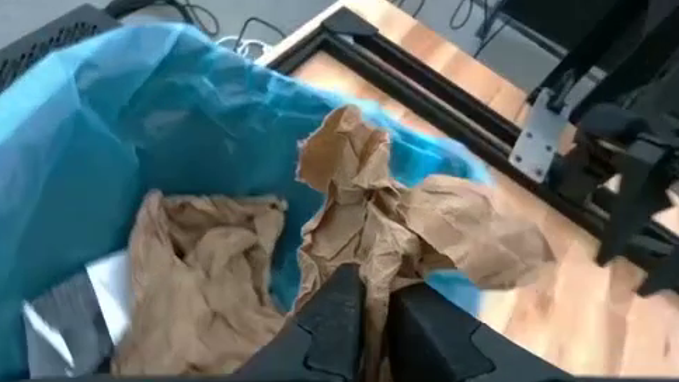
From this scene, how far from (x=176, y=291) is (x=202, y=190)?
0.059 m

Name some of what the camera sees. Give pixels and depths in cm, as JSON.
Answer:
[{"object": "blue bag", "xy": [55, 135], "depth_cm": 19.3}, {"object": "brown paper wad", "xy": [371, 212], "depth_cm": 10.6}]

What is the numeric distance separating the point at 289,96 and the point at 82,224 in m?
0.122

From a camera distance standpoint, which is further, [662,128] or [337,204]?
[662,128]

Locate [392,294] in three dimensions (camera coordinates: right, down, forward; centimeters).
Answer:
(1.1, 2.1, 9.3)

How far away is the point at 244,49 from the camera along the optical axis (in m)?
1.717

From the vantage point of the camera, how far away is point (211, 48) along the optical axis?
0.711 ft

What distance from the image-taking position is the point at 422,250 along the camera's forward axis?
0.098m

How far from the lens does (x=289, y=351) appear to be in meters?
0.064

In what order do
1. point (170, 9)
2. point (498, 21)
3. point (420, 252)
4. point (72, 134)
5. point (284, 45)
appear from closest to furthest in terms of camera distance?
point (420, 252) → point (72, 134) → point (284, 45) → point (170, 9) → point (498, 21)

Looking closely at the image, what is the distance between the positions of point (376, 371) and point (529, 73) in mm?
2420

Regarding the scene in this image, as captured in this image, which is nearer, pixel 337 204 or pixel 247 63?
pixel 337 204

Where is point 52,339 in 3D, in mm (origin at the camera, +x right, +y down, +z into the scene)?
(-131, 68, 203)

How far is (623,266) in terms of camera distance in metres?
0.564

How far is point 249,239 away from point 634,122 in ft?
0.914

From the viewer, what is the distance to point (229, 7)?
1.869 metres

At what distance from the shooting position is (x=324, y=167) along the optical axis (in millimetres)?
120

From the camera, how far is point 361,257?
10.7 cm
